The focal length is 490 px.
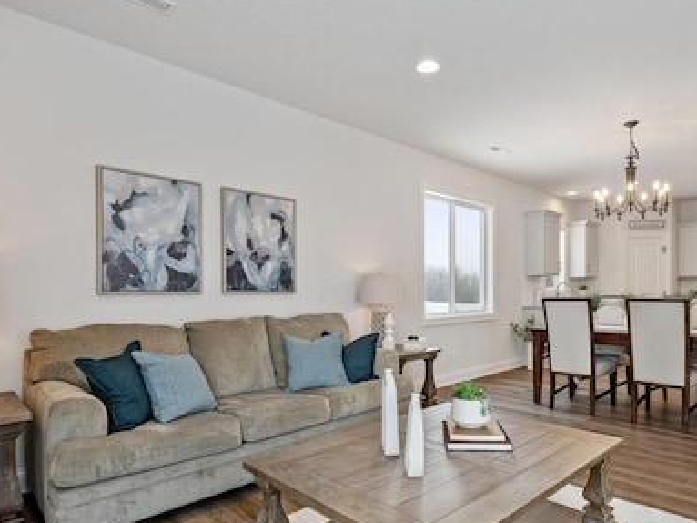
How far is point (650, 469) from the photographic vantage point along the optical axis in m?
2.94

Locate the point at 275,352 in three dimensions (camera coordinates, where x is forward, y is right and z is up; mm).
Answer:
(3616, -523, -675)

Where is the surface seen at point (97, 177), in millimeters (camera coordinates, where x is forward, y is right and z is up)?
(3196, -1554, 516)

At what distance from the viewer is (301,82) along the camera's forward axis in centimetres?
372

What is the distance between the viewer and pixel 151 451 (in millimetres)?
2361

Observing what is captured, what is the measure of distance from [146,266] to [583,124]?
12.5ft

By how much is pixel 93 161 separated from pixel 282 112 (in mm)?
1557

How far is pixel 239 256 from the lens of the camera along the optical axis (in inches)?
151

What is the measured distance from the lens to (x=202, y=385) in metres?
2.86

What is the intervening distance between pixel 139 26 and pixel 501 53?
86.7 inches

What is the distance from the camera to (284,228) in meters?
4.12

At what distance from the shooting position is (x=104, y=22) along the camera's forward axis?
9.90ft

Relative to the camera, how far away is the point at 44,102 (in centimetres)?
304

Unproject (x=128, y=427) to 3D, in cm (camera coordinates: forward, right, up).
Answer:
(252, -110, -84)

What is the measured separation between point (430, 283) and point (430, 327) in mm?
519

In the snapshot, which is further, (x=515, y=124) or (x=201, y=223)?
(x=515, y=124)

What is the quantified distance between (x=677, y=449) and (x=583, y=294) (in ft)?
16.2

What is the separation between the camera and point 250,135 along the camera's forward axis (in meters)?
3.95

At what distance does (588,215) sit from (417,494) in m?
7.71

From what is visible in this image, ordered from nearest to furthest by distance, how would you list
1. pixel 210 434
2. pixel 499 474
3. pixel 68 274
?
pixel 499 474 < pixel 210 434 < pixel 68 274

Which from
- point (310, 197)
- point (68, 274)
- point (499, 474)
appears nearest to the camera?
point (499, 474)

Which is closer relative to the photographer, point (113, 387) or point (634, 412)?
point (113, 387)

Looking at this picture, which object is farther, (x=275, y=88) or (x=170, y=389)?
(x=275, y=88)
